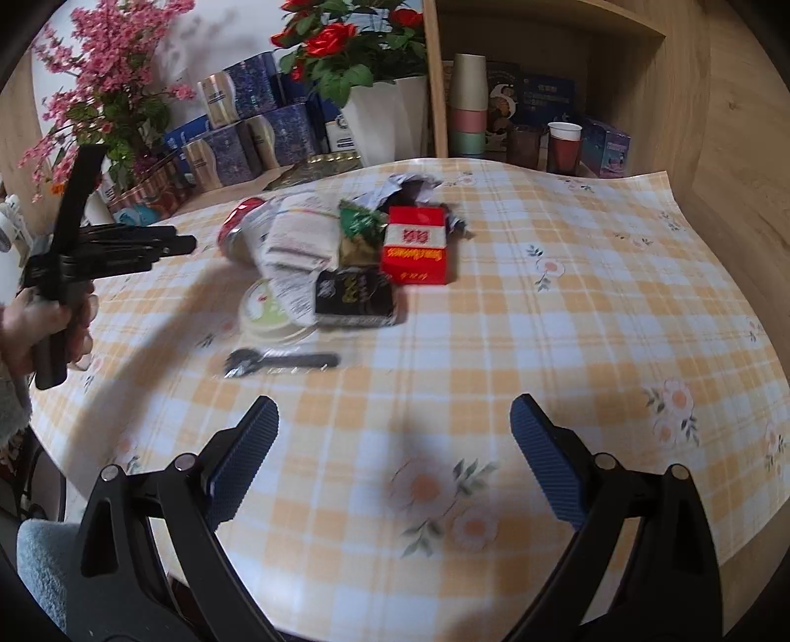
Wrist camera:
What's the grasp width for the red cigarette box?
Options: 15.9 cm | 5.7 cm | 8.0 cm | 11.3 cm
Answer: 5.7 cm
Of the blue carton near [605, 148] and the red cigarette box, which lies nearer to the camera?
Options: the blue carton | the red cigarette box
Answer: the red cigarette box
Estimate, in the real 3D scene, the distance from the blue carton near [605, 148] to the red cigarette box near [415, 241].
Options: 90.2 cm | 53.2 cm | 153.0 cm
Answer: 53.2 cm
